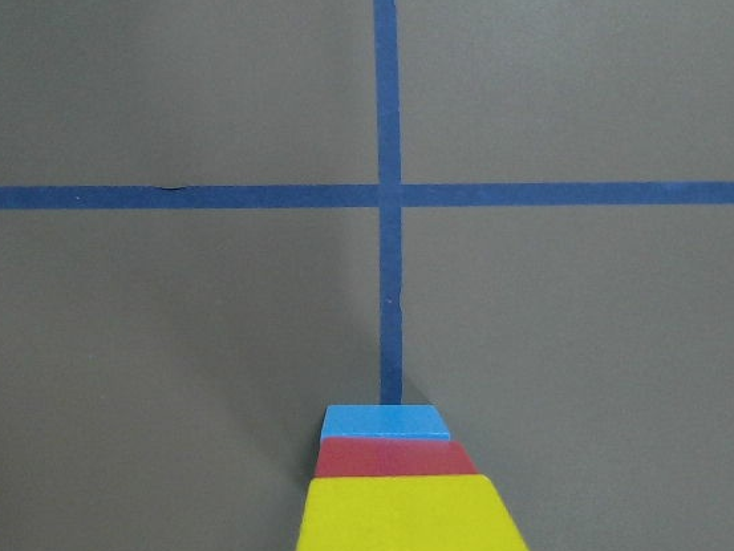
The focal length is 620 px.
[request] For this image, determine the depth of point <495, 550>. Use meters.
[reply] ~0.136 meters
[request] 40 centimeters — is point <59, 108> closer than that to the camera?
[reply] yes
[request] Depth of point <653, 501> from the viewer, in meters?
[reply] ~0.274 meters
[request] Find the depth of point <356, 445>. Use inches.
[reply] ~8.4 inches
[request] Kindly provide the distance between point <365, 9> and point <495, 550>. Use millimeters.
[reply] ~224 millimeters
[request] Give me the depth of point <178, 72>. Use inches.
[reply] ~10.6 inches
